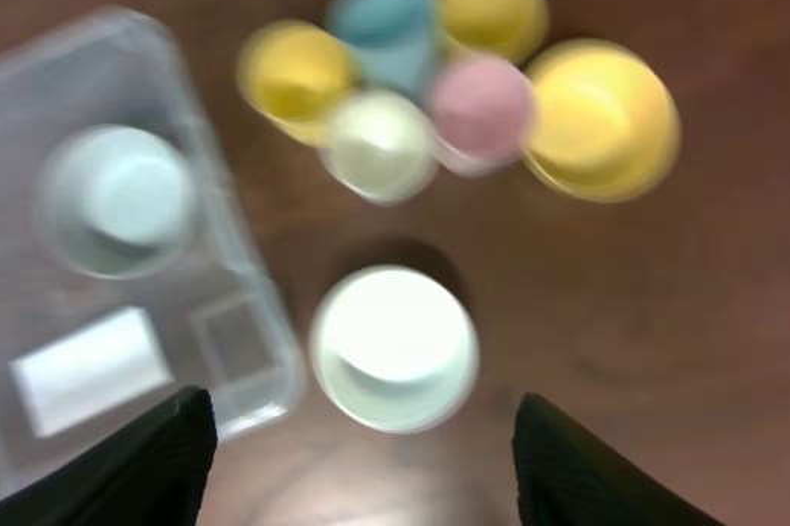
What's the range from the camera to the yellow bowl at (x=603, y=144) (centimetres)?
roughly 42.1 centimetres
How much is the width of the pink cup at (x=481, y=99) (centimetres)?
roughly 7.1 centimetres
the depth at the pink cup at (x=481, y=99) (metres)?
roughly 0.356 metres
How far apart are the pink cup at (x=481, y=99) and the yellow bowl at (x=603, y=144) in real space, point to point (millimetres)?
roughly 139 millimetres
